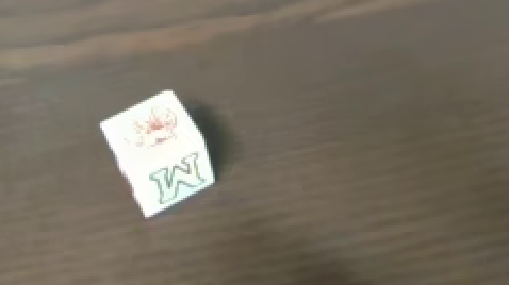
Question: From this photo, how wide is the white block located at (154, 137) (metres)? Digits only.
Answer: 0.032

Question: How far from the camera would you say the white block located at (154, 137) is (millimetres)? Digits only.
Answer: 255

